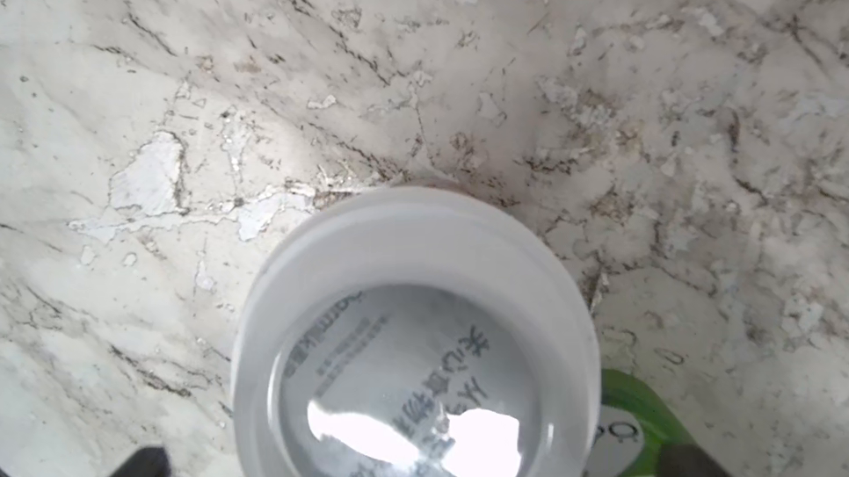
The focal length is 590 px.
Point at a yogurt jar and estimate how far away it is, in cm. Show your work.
Position in the image: (417, 365)
Opposite edges: (233, 393), (599, 381)
Span in the image = √((599 - 233)² + (393 - 381)²) = 366 px
Physical span ≈ 6.6 cm
Depth = focal length × physical span / span in the image = 590 × 6.6 / 366 = 10.6 cm
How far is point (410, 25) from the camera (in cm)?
17.0
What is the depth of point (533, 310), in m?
0.101
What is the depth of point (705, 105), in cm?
16.6
